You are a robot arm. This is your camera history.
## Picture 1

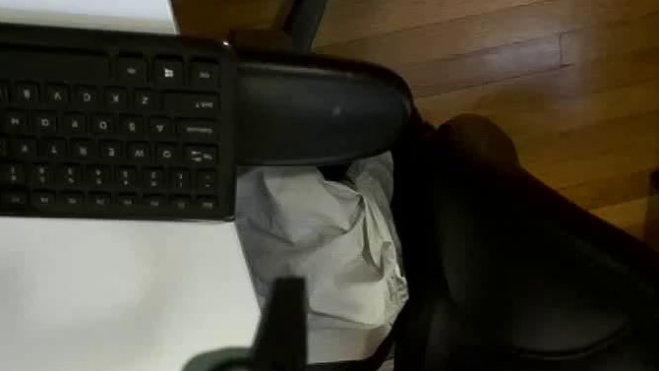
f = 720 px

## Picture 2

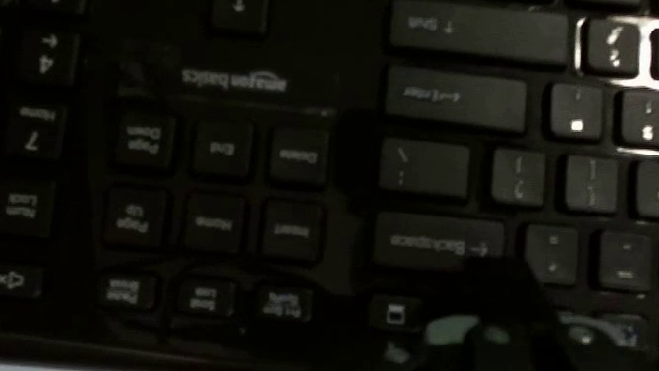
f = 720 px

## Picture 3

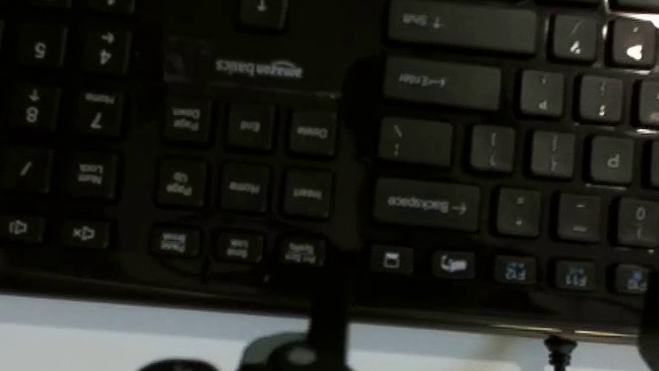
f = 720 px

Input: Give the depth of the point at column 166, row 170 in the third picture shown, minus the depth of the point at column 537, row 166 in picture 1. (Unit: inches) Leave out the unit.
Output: -48.8
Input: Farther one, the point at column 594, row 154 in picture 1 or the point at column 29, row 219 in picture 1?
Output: point at column 594, row 154 in picture 1
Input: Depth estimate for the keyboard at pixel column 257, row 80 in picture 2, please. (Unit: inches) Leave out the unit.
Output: 7.3
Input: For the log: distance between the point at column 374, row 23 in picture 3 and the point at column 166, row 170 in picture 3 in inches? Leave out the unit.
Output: 3.1
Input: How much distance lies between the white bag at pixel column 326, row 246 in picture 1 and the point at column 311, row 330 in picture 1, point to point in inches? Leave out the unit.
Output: 6.7
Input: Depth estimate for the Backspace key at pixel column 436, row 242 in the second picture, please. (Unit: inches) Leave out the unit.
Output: 7.0
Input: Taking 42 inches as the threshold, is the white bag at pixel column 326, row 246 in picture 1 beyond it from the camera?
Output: no
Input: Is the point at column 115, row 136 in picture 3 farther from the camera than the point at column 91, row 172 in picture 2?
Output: yes
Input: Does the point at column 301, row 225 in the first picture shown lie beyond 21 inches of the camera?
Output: yes
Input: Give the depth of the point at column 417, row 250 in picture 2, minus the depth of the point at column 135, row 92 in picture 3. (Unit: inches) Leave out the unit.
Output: -1.9
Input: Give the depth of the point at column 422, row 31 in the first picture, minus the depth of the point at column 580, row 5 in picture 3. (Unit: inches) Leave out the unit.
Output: 42.5
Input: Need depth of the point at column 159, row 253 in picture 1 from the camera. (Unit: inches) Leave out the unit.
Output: 22.7
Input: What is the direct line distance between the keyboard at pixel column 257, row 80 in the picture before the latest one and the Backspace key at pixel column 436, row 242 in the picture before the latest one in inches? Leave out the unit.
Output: 2.4
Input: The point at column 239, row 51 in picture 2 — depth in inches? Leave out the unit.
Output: 7.4
